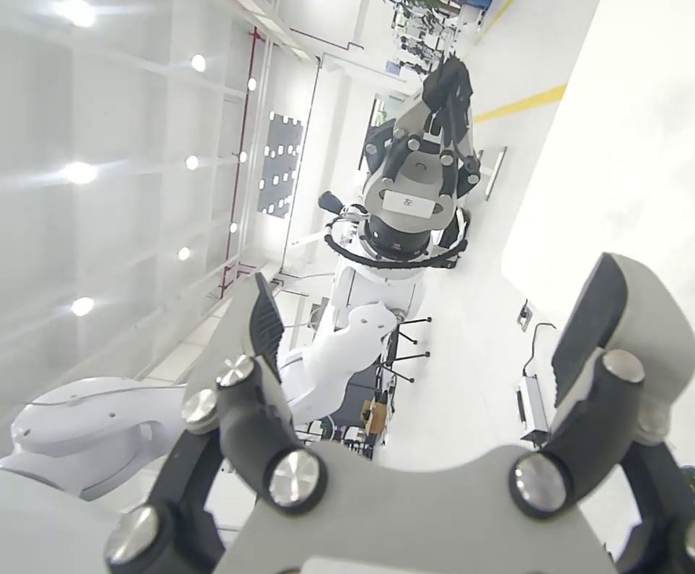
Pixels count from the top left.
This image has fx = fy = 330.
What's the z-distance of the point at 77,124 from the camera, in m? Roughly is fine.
roughly 4.65 meters
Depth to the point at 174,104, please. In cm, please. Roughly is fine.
roughly 578 centimeters
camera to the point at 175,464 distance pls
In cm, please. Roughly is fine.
roughly 9 centimeters
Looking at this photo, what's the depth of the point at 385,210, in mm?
roughly 246 millimeters
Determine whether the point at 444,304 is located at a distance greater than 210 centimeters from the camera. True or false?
true
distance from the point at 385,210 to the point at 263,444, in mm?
roughly 199 millimeters
